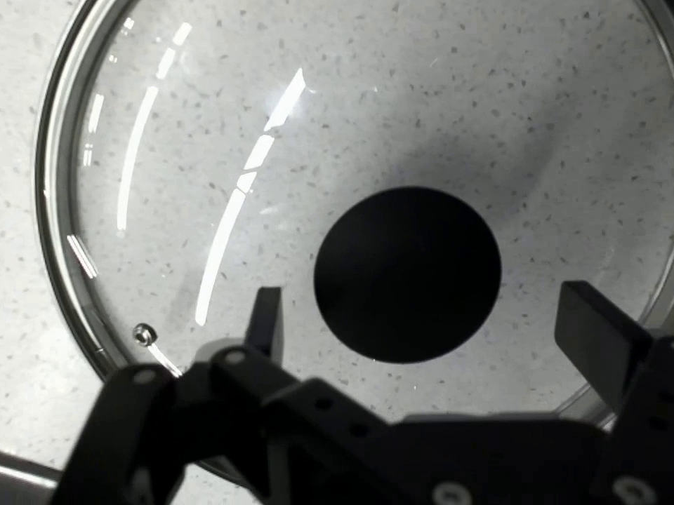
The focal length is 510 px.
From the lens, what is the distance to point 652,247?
0.23 m

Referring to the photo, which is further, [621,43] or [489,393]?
[489,393]

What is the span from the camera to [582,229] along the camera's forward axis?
0.23m

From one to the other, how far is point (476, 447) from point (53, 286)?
7.80 inches

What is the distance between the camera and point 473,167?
0.21m

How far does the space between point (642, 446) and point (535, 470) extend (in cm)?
1.6

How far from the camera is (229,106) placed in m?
0.20

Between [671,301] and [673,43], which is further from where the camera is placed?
[671,301]

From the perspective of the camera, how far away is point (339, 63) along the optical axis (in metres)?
0.20

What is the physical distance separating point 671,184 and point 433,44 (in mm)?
119

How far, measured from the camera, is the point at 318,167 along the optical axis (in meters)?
0.21

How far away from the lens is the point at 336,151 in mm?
210

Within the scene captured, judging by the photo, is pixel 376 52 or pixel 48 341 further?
pixel 48 341

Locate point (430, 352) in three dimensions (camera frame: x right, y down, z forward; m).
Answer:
(0.027, 0.029, 0.150)

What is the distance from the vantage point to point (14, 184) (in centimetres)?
20.8

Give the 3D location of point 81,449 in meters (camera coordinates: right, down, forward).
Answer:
(-0.043, 0.033, 0.085)

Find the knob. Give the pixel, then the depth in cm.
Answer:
(407,273), 14.7 cm

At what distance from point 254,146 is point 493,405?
167 mm
